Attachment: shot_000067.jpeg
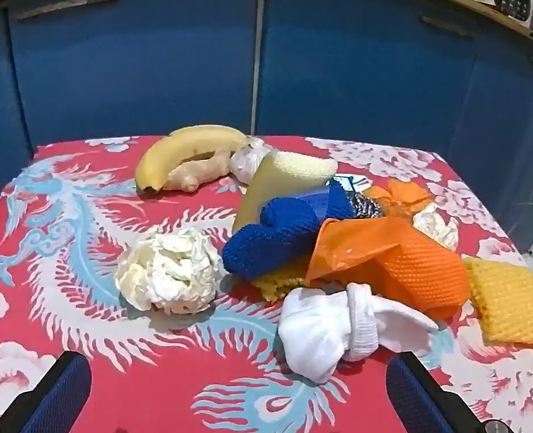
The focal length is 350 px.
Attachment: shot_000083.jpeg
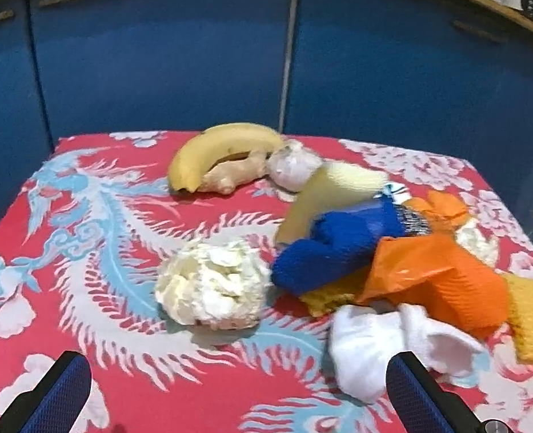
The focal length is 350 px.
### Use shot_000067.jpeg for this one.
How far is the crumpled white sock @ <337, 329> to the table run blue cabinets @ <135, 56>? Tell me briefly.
18.7 inches

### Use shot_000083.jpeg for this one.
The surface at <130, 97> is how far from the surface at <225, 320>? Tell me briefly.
About 16.8 inches apart.

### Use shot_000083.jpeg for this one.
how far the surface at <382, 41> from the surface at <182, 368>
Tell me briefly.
Around 22.0 inches, point to point.

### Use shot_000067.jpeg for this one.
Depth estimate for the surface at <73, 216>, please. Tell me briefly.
I'd say 11.5 inches.

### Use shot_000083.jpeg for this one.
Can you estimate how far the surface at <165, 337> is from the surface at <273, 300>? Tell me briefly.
approx 3.0 inches

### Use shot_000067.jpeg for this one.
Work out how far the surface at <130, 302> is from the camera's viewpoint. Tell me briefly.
Estimated at 8.0 inches.

